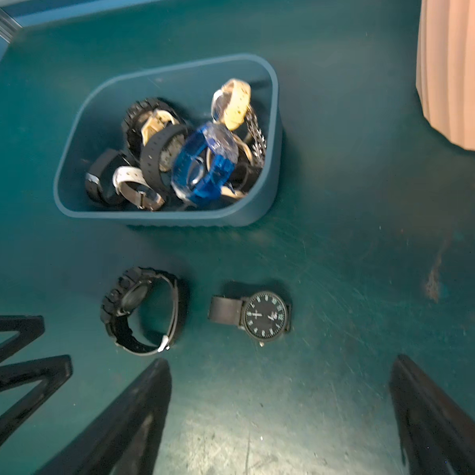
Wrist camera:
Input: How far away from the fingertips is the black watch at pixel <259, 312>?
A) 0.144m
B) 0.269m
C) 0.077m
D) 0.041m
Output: A
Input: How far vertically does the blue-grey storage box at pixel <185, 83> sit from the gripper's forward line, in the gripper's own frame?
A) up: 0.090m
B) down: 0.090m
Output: A
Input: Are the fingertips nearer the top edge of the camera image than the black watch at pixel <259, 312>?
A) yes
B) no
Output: B
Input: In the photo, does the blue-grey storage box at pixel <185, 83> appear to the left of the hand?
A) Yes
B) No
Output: A
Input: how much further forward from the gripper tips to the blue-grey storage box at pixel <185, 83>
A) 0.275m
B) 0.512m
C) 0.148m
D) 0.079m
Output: A
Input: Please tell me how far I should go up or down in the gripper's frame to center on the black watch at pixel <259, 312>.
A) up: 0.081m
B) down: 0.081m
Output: B
